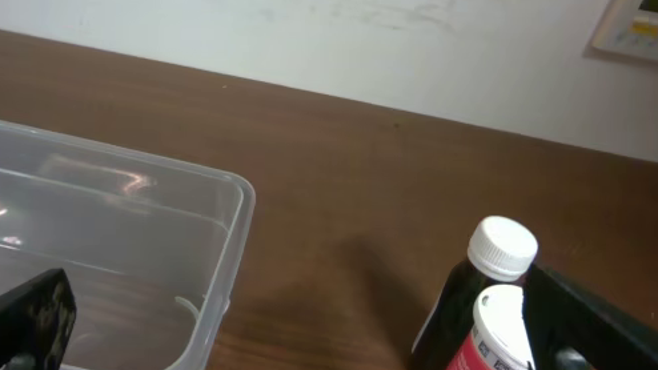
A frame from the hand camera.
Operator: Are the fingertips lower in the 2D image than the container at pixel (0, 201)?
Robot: Yes
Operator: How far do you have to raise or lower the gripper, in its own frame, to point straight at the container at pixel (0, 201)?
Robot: Down by 3.4 inches
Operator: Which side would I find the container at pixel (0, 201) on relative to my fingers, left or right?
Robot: Left
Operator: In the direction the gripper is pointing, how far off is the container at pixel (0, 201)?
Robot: 6.5 inches
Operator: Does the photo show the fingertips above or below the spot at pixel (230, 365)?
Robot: Above
